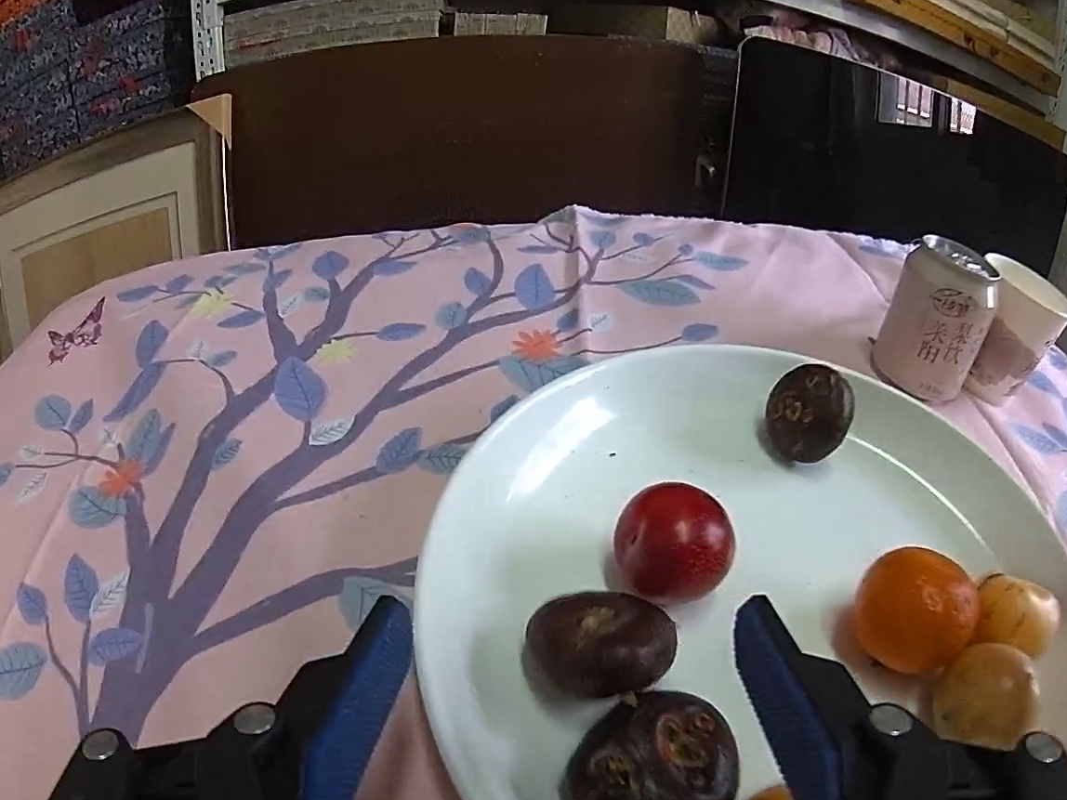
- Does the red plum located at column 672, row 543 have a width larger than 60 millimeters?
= No
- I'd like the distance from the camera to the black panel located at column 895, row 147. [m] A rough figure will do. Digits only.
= 0.84
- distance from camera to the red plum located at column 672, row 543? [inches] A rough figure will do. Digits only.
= 7
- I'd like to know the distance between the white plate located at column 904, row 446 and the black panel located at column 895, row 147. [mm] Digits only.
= 967
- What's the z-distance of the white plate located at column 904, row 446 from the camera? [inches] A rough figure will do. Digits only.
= 9
